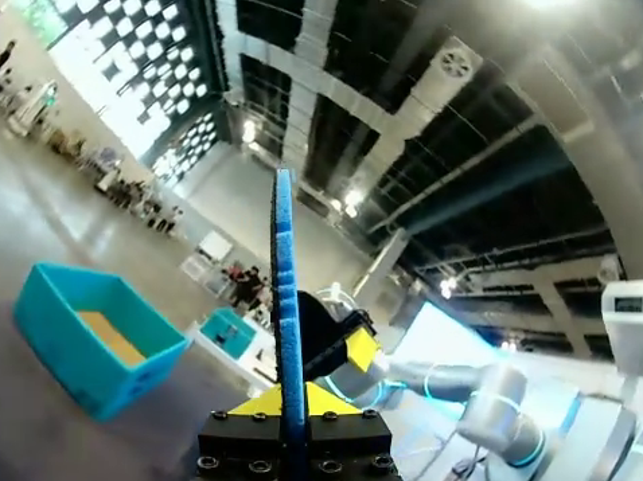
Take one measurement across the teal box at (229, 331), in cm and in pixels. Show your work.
Physical size ≈ 28.2 cm
Edge pixels: (211, 316), (248, 347)
Size in pixels = √((248 − 211)² + (347 − 316)²) = 48 px
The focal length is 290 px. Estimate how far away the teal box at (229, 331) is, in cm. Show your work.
Depth = focal length × physical size ÷ size in pixels = 290 × 28.2 ÷ 48 = 170.4 cm
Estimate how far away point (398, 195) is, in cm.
613.0
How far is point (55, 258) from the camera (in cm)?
222.0
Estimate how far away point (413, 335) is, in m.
2.002
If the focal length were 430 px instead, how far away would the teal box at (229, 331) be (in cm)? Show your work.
Depth = focal length × physical size ÷ size in pixels = 430 × 28.2 ÷ 48 = 252.6 cm
